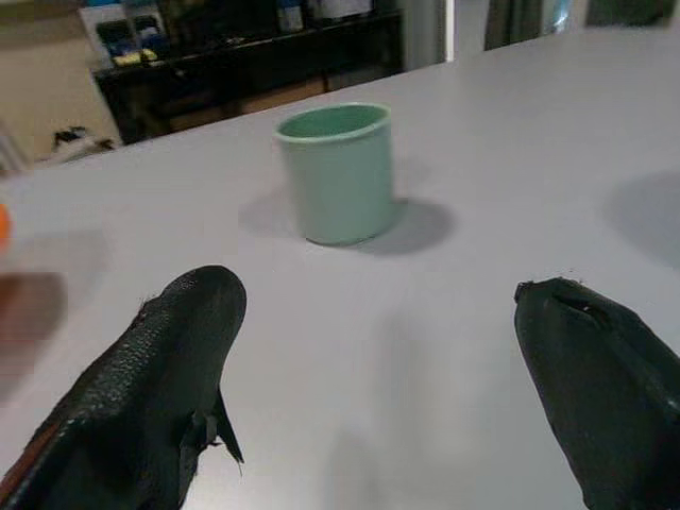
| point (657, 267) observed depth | 24.6cm |
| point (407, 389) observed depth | 20.0cm |
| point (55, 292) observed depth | 31.5cm |
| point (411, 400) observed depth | 19.5cm |
